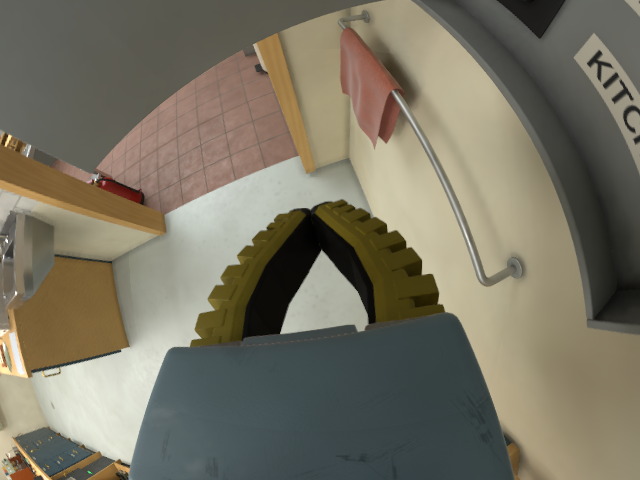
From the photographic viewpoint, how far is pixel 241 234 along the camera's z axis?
1334mm

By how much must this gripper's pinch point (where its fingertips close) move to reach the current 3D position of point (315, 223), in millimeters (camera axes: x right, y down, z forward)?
(0, -2, -12)

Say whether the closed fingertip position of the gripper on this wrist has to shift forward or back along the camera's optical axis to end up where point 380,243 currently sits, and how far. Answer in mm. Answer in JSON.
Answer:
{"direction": "back", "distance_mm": 51}

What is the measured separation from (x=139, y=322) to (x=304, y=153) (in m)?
1.577

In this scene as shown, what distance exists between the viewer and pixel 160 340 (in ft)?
4.232

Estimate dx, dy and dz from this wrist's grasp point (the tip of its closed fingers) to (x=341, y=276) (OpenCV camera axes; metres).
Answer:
(0.113, 0.195, 1.108)

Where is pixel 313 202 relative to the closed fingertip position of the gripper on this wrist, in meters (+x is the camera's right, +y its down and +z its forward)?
(-0.034, -0.199, 1.180)

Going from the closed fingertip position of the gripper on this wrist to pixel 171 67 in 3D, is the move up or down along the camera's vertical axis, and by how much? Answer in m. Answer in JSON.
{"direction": "up", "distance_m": 0.121}

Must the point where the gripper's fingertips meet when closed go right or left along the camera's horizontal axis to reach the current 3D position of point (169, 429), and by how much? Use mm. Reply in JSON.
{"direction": "left", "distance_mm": 32}

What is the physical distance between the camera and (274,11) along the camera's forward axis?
0.125 metres

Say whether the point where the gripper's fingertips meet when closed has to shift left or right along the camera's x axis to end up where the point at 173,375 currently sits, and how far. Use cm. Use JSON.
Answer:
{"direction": "left", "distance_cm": 3.6}

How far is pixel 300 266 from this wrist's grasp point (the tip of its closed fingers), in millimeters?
28

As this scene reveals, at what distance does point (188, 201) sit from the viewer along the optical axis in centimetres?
140.4

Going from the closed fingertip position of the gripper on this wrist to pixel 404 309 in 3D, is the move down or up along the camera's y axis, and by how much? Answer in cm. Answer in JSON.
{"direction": "down", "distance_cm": 2.6}

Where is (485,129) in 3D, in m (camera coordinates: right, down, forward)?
(0.232, -0.155, 0.262)

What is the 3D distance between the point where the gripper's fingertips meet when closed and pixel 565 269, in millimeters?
304

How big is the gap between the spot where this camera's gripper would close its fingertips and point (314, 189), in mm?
1222

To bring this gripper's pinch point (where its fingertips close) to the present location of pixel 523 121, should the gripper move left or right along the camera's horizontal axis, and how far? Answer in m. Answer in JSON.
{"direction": "right", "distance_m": 0.145}

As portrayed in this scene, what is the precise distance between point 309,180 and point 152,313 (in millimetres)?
1356

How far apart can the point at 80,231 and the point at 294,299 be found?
1.292 meters
